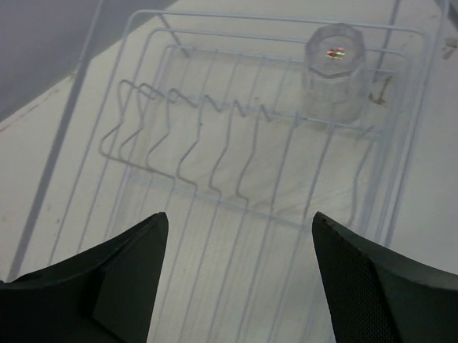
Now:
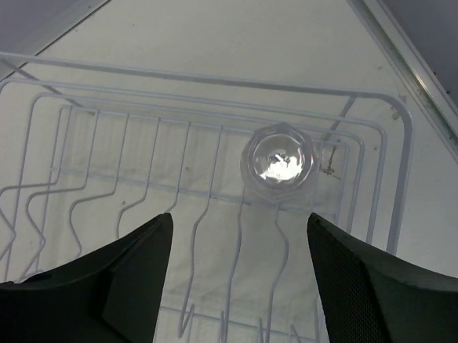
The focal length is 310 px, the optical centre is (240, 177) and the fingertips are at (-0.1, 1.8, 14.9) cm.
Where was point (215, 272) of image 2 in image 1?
[266, 186]
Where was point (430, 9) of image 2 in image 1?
out of view
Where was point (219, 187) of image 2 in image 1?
[280, 115]
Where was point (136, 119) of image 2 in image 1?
[222, 56]
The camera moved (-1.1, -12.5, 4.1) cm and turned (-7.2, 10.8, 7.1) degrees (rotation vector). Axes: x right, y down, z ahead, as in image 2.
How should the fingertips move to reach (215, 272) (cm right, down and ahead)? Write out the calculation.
In image 1: (266, 186)
Lens distortion: small
Without the rotation = (266, 186) rotated by (7.2, -10.8, -7.1) degrees = (206, 147)
Parallax in y = 147 - 272 = -125 px
Pixels from centre = 147 - 177 = -30 px
Depth = (focal length × move down - pixels from centre × move ahead) / parallax = (310 × (-12.5) - (-30) × 4.1) / (-125) = (-3875 - (-123)) / (-125) = -3752 / (-125) = 30.0 cm
Right of the camera = (x - centre x) × depth / focal length = (215 - 240) × 30.0 / 310 = -2.4 cm
Down from the camera = (y - centre y) × depth / focal length = (272 - 177) × 30.0 / 310 = 9.2 cm
From the fingertips = (right, down, depth) - fingertips = (-2.4, 9.2, 30.0) - (-0.1, 1.8, 14.9) = (-2.3, 7.4, 15.1) cm
Between the fingers? no
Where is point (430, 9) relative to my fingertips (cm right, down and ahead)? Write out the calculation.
In image 1: out of view, so can't triangulate
Depth by eye ≈ 26.1 cm
Right of the camera ≈ 16.3 cm
Down from the camera ≈ -14.4 cm
From the fingertips = (right, down, depth) - fingertips = (16.3, -14.4, 26.1) - (-0.1, 1.8, 14.9) = (16.4, -16.2, 11.2) cm
Between the fingers? no
